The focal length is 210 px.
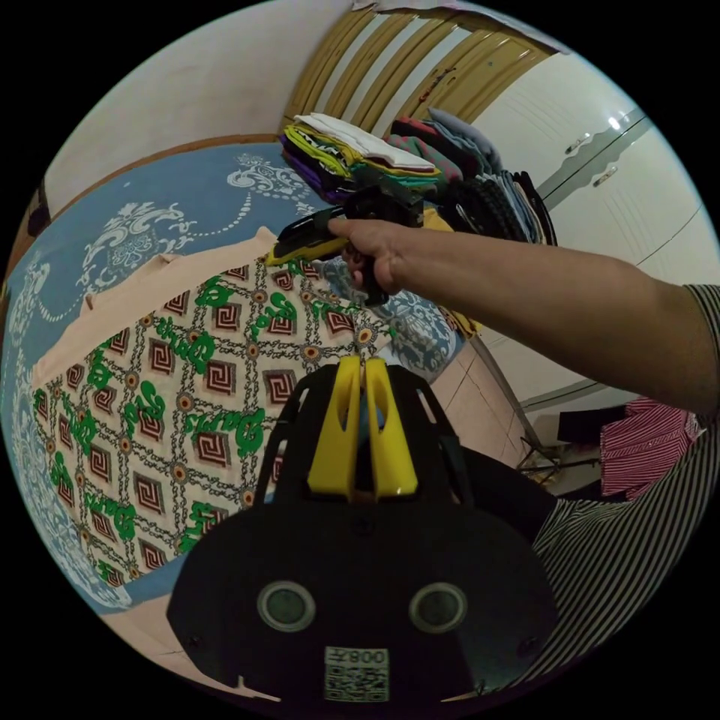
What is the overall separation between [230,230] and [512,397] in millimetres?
2791

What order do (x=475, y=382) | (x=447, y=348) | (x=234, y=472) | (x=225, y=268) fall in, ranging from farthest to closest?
(x=475, y=382) → (x=447, y=348) → (x=225, y=268) → (x=234, y=472)

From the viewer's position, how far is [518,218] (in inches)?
29.86

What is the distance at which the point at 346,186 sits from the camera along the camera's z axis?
23.52 inches

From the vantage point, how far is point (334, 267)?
540 mm

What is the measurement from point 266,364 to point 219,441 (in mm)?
163

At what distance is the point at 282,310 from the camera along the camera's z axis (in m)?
0.422

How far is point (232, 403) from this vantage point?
1.065 ft

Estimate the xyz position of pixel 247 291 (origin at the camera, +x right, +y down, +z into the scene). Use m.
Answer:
(-0.246, -0.160, 0.399)

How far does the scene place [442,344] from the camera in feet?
2.000

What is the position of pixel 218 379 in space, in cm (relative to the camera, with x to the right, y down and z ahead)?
(-25.9, 2.6, 32.9)

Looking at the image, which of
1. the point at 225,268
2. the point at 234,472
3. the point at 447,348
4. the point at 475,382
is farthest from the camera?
the point at 475,382

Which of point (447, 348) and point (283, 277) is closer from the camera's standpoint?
point (283, 277)

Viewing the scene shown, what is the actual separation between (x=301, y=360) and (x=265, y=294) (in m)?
0.172

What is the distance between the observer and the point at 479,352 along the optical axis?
81.04 inches

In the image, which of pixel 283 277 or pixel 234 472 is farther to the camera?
pixel 283 277

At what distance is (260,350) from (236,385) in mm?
82

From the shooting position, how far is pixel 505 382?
203.9cm

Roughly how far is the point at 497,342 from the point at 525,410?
0.988 meters

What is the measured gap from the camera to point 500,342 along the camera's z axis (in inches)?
72.92

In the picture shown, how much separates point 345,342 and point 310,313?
100 mm

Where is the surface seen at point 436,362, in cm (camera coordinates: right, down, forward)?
(21.4, -0.8, 57.5)

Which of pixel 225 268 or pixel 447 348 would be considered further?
pixel 447 348
